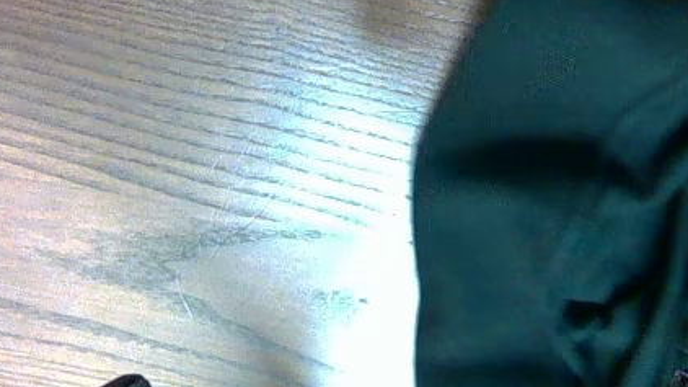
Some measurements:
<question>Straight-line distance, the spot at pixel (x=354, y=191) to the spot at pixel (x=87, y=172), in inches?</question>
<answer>I get 4.3 in.</answer>
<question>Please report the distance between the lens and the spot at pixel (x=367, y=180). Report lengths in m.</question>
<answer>Maybe 0.206 m.</answer>
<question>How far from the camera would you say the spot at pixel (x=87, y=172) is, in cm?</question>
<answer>22.5 cm or so.</answer>
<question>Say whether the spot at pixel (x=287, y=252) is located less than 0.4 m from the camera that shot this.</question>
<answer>Yes.</answer>
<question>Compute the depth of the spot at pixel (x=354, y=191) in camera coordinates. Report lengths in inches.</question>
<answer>About 8.2 in from the camera.</answer>
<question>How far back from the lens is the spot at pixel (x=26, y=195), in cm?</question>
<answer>About 23.5 cm.</answer>
